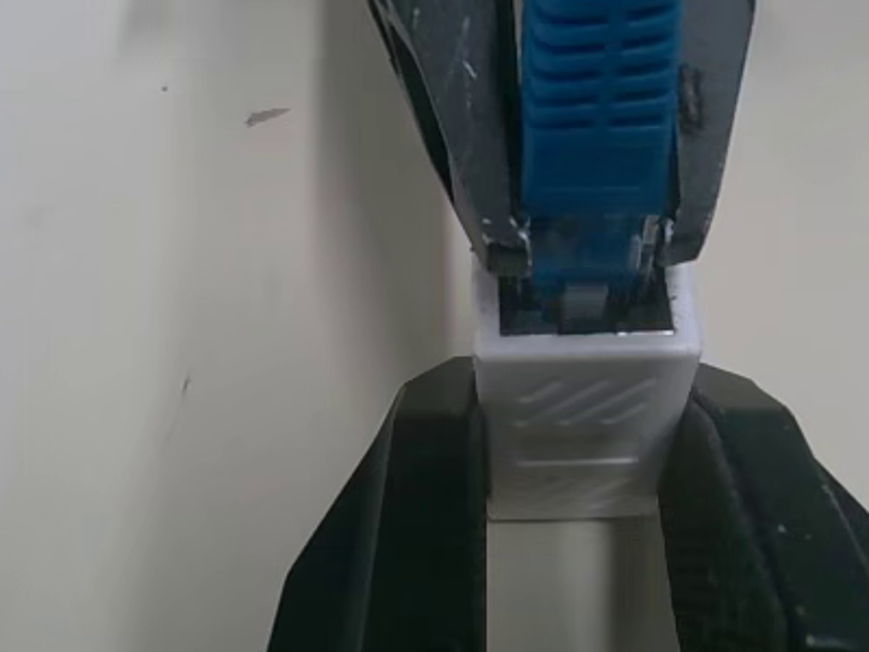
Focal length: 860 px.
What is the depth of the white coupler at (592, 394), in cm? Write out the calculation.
Actual size: about 2.0 cm
Edges: (479, 396), (687, 393)
Apparent size = sqrt((687 - 479)^2 + (396 - 393)^2) = 208 px
Depth = focal length * actual size / apparent size = 860 * 2.0 / 208 = 8.3 cm
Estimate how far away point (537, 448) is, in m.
0.086
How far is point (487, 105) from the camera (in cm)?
7.2
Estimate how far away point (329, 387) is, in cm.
10.9
